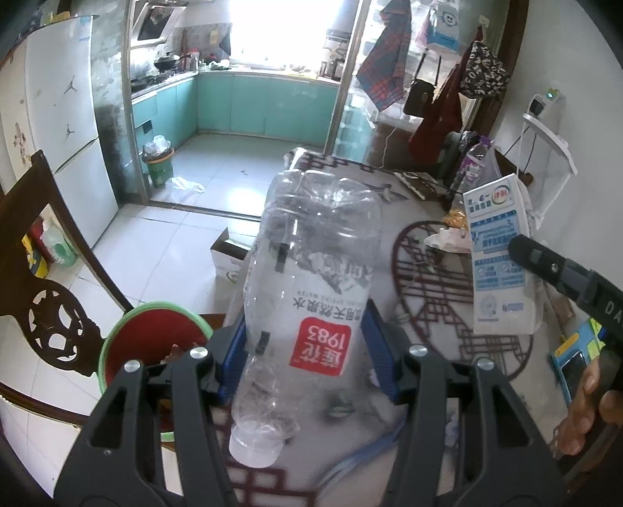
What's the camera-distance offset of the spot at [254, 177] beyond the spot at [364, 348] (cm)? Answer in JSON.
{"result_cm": 159}
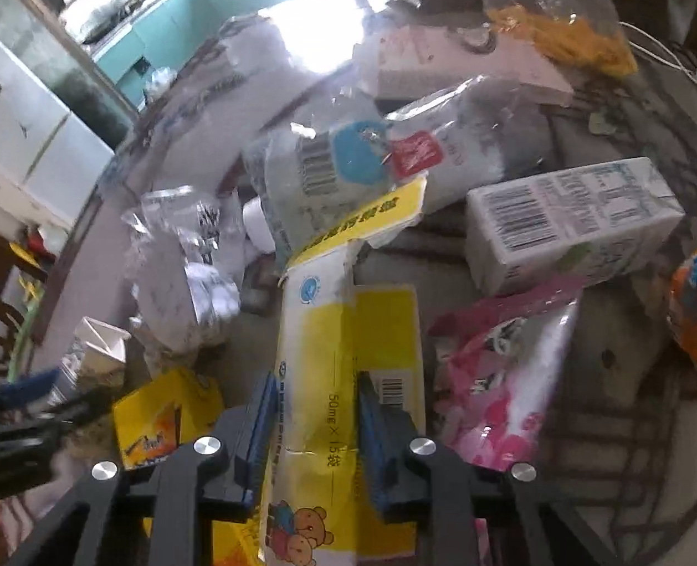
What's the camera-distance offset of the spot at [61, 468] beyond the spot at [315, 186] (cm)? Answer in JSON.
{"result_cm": 3}
